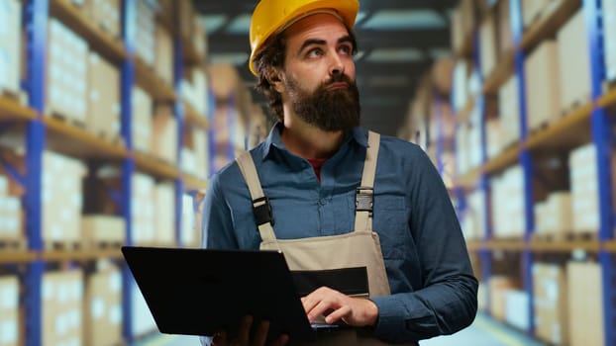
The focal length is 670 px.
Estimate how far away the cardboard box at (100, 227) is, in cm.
452.7
